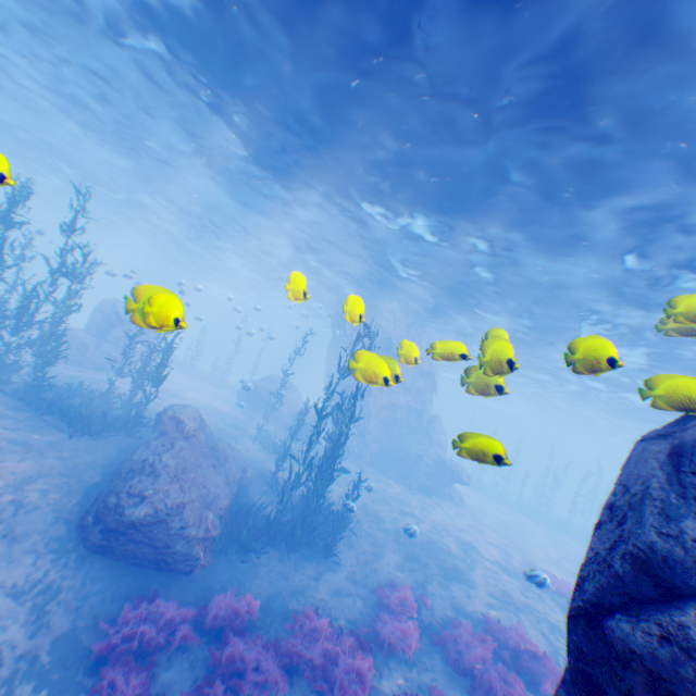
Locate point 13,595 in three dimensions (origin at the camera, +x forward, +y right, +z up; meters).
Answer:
(7.11, -6.83, -5.05)

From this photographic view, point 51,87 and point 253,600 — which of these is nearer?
point 253,600

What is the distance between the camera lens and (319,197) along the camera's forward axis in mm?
16453

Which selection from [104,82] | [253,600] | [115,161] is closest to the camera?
[253,600]

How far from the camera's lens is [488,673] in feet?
26.9

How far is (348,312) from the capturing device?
585cm

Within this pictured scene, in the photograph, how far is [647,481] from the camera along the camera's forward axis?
11.9ft

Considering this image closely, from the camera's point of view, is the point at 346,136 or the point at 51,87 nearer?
the point at 346,136

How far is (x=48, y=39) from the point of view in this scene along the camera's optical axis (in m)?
13.1

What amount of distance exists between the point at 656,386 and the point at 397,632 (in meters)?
9.67

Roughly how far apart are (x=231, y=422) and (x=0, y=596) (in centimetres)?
1599

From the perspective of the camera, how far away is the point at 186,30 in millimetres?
10188

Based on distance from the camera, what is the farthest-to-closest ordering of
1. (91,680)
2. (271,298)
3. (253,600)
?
1. (271,298)
2. (253,600)
3. (91,680)

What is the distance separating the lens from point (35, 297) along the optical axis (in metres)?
13.0

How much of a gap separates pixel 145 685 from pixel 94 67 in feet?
65.3

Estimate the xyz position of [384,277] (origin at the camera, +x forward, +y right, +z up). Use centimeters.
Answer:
(2336, 245, 471)

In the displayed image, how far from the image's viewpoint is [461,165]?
36.1ft

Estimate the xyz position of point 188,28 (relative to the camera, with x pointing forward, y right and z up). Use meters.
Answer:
(10.09, -4.62, 9.25)

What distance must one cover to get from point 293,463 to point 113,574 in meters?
11.1

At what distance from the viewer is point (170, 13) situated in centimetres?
983

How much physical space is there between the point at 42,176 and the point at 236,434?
34.3 m

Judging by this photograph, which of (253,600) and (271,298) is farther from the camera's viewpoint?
(271,298)

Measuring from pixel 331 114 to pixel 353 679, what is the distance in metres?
15.3
